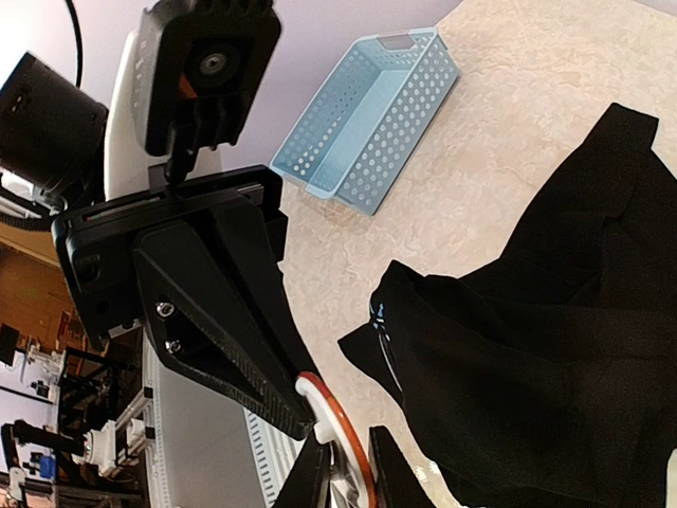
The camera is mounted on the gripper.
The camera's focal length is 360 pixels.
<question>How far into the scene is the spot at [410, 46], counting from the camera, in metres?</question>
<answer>Approx. 0.497 m</answer>
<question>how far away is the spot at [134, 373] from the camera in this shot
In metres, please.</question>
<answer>Approx. 2.915 m</answer>
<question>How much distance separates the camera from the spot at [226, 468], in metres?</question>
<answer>Approx. 0.494 m</answer>
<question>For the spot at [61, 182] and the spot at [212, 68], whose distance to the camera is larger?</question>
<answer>The spot at [61, 182]</answer>
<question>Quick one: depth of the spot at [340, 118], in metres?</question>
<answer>Approx. 0.622 m</answer>
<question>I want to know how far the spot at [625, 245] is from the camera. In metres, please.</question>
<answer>Approx. 0.240 m</answer>
